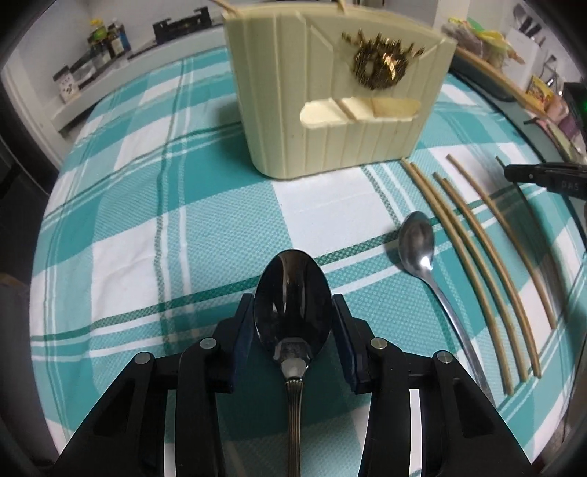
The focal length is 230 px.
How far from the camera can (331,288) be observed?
0.14 meters

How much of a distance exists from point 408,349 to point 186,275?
15.3cm

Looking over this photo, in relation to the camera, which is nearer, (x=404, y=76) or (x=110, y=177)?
(x=404, y=76)

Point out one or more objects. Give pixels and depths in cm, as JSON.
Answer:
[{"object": "cream utensil holder", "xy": [330, 95], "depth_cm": 11.2}, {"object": "smaller spoon", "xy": [418, 242], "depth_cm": 12.6}, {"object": "large steel spoon", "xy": [292, 294], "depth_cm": 10.3}]

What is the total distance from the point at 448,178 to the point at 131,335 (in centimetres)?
30.2

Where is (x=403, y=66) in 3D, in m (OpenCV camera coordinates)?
(0.068, -0.108, 0.094)

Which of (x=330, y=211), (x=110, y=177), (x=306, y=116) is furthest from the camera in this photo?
(x=110, y=177)

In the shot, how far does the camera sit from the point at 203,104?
238mm

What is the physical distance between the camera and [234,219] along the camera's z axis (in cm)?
15.9

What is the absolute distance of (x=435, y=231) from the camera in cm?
15.1

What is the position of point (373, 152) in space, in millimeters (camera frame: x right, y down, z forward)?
(68, -74, 167)

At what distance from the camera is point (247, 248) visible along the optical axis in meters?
0.15

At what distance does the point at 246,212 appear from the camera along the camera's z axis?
0.530 feet

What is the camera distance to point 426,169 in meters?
0.18

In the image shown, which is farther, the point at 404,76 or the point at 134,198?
the point at 134,198

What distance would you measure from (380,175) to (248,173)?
110 millimetres

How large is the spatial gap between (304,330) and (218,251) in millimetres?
82

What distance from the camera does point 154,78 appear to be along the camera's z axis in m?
0.32
